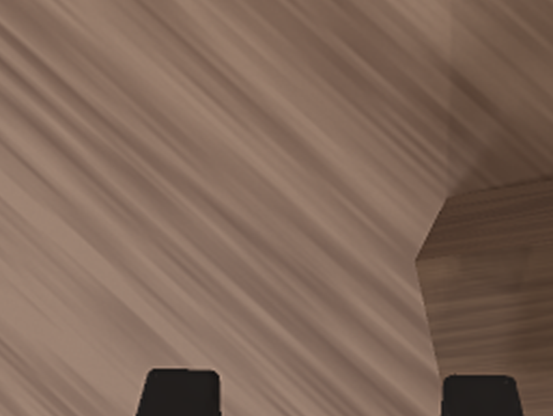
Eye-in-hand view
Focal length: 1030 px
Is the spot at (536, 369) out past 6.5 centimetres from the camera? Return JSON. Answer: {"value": true}
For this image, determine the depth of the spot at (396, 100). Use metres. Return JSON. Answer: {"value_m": 0.191}
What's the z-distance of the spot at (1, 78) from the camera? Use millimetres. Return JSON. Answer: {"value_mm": 213}
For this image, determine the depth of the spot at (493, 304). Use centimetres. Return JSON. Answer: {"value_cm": 15.6}
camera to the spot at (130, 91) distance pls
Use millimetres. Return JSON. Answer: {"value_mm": 206}
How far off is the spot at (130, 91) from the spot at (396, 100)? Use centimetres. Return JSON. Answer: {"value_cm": 5.4}
